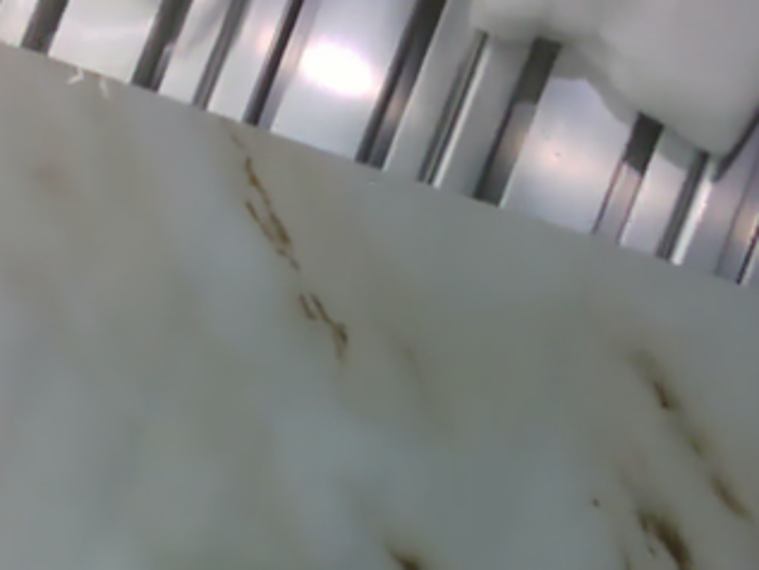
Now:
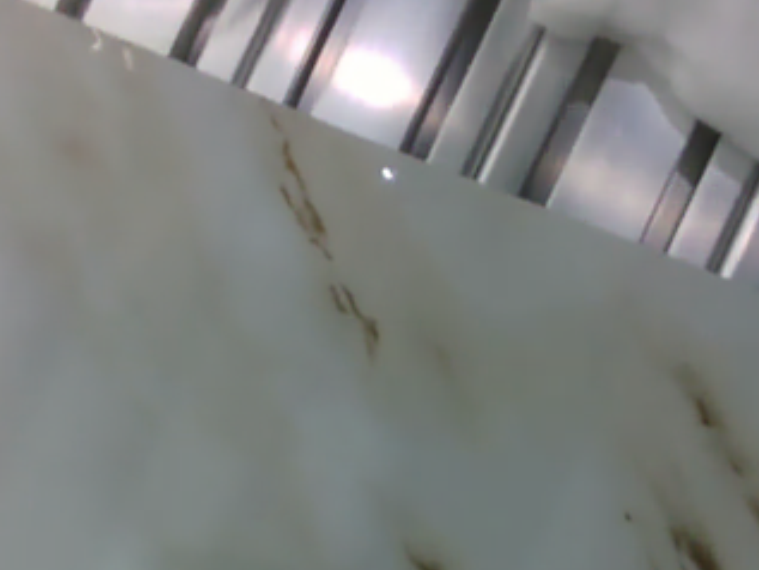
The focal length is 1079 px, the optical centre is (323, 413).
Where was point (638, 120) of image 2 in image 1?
[582, 115]
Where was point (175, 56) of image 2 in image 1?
[138, 82]
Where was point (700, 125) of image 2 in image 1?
[642, 117]
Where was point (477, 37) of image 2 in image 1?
[426, 37]
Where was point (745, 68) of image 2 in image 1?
[682, 62]
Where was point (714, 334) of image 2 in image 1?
[670, 320]
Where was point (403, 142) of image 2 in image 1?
[361, 148]
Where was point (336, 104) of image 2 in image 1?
[295, 120]
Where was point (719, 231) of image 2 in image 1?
[669, 215]
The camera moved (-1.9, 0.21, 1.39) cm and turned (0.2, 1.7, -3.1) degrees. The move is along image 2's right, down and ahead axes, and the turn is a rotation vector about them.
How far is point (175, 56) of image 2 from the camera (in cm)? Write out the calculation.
Same point in image 1: (138, 82)
Lens distortion: small
With the camera's turn undone = (138, 82) rotated by (-0.2, -1.7, 3.1) degrees = (123, 74)
Shift in x = 123 - 175 = -52 px
Pixels from centre = 123 - 323 = -200 px
Depth = (focal length * move right - pixels from centre * move ahead) / shift = (1079 * (-1.9) - (-200) * 1.39) / (-52) = (-2050.1 - (-278)) / (-52) = -1772.1 / (-52) = 34.1 cm
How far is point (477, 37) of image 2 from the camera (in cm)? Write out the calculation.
Same point in image 1: (426, 37)
Lens distortion: small
With the camera's turn undone = (426, 37) rotated by (-0.2, -1.7, 3.1) degrees = (414, 47)
Shift in x = 414 - 477 = -63 px
Pixels from centre = 414 - 323 = 91 px
Depth = (focal length * move right - pixels from centre * move ahead) / shift = (1079 * (-1.9) - 91 * 1.39) / (-63) = (-2050.1 - 126.49) / (-63) = -2176.59 / (-63) = 34.5 cm
